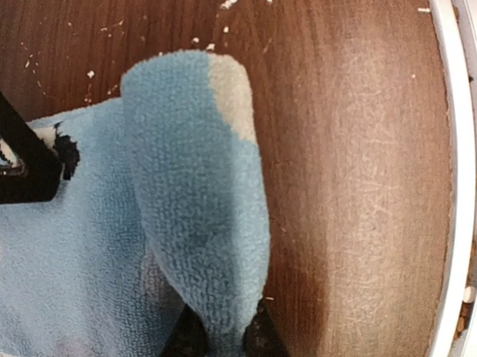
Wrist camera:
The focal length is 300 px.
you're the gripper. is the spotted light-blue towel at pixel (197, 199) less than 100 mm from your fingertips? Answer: yes
